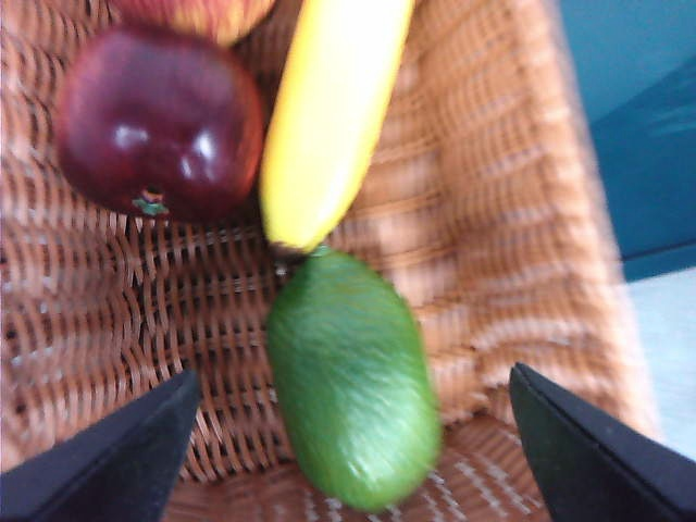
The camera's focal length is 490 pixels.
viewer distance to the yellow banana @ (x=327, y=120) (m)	0.169
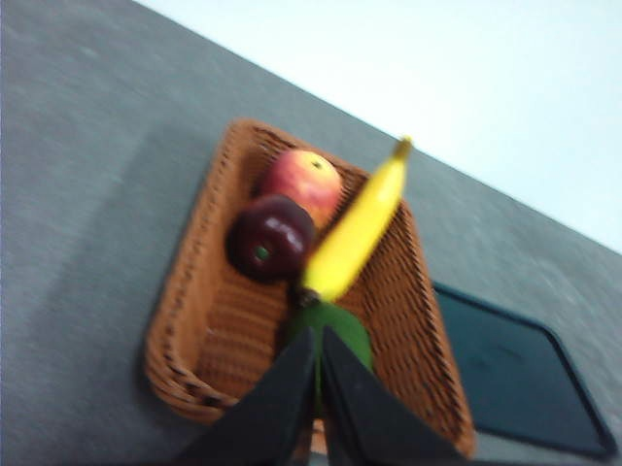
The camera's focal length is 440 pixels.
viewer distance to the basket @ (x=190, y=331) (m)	0.244
